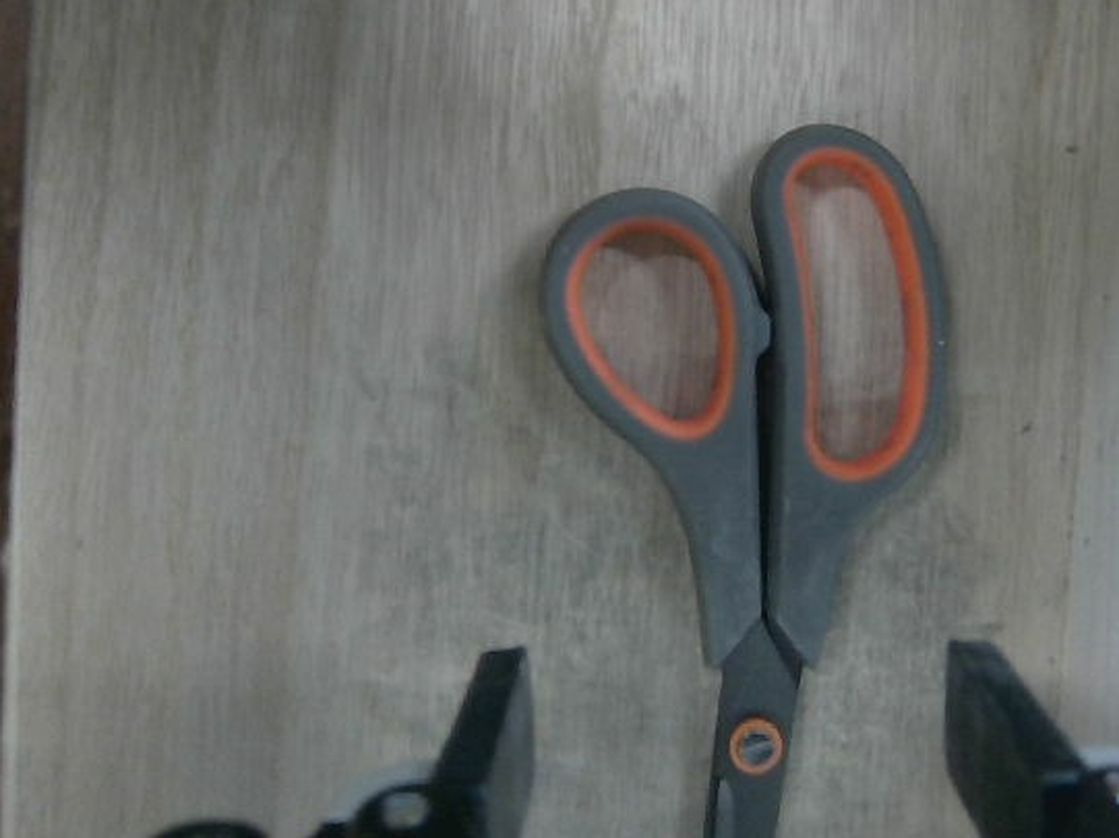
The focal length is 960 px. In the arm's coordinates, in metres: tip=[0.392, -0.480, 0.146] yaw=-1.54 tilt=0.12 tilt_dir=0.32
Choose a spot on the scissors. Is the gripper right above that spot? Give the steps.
Scissors: pixel (772, 505)
Spot straight below the gripper: (732, 646)
Offset right in the image ≈ 0.009 m
Offset up in the image ≈ 0.028 m
Image right, in the arm's axes = (cos(yaw), sin(yaw)) = (cos(-1.54), sin(-1.54)) = (0.031, -1.000)
Image up, in the arm's axes = (-sin(yaw), cos(yaw)) = (1.000, 0.031)
Move = offset right · image right + offset up · image up = 0.009 · (0.031, -1.000) + 0.028 · (1.000, 0.031) = (0.028, -0.008) m
Target = tip + move = (0.392, -0.480) + (0.028, -0.008) = (0.420, -0.488) m
Distance to move = √(0.028² + (-0.008)²) = 0.029 m
Lined up (within 0.02 m)? 0.029 ≥ 0.02, so no
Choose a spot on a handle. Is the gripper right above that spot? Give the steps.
Handle: pixel (822, 491)
Spot straight below the gripper: (732, 646)
Offset right in the image ≈ 0.018 m
Offset up in the image ≈ 0.030 m
Image right, in the arm's axes = (cos(yaw), sin(yaw)) = (cos(-1.54), sin(-1.54)) = (0.031, -1.000)
Image up, in the arm's axes = (-sin(yaw), cos(yaw)) = (1.000, 0.031)
Move = offset right · image right + offset up · image up = 0.018 · (0.031, -1.000) + 0.030 · (1.000, 0.031) = (0.031, -0.017) m
Target = tip + move = (0.392, -0.480) + (0.031, -0.017) = (0.423, -0.497) m
Distance to move = √(0.031² + (-0.017)²) = 0.035 m
Lined up (within 0.02 m)? 0.035 ≥ 0.02, so no
